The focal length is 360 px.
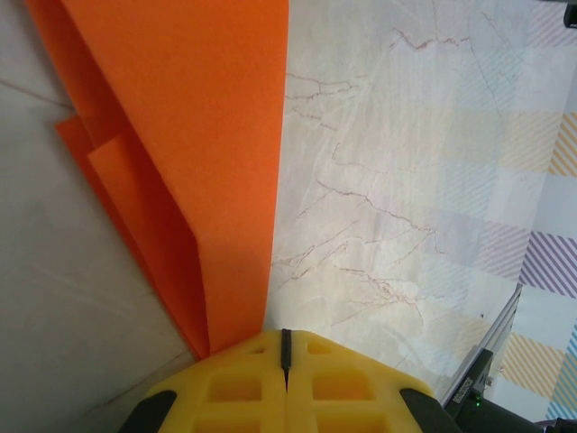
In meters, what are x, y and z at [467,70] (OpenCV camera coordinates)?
(0.082, -0.065, 0.156)

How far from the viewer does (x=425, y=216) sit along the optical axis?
16.0cm

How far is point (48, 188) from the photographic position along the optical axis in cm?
4.8

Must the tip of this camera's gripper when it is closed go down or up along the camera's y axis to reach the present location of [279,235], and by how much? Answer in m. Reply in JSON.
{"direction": "up", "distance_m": 0.031}

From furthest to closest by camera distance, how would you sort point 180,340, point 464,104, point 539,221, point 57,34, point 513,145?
point 539,221, point 513,145, point 464,104, point 180,340, point 57,34

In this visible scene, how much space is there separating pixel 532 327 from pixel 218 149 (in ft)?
2.204

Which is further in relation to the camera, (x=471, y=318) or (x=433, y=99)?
(x=471, y=318)

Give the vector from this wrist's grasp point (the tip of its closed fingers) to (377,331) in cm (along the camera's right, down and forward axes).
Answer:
(3.9, 1.3, 5.6)

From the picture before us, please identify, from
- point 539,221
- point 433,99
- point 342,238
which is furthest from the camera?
point 539,221

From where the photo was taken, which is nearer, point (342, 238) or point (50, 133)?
point (50, 133)

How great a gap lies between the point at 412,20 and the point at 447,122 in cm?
5.7

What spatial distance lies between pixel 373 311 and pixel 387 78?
87 millimetres

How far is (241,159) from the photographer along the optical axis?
0.066 meters

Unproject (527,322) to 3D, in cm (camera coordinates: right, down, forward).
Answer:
(39.4, 16.9, 56.3)

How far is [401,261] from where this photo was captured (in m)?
0.150

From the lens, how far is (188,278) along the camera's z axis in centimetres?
6.6

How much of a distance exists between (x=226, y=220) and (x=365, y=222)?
6.3cm

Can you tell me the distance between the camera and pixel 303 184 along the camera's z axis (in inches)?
3.50

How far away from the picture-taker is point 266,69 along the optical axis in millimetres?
65

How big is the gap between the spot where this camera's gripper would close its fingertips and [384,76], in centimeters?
8.4

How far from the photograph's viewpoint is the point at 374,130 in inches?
4.27

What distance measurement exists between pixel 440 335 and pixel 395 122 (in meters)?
0.173

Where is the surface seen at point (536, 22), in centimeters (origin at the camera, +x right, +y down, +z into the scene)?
(16.5, -12.7, 22.8)

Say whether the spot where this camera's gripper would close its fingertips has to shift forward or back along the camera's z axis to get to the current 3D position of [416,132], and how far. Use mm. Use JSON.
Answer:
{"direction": "forward", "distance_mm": 38}

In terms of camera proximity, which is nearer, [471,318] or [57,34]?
[57,34]

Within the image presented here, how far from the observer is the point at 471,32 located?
14.9cm

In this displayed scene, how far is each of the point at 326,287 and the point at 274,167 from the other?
0.050 m
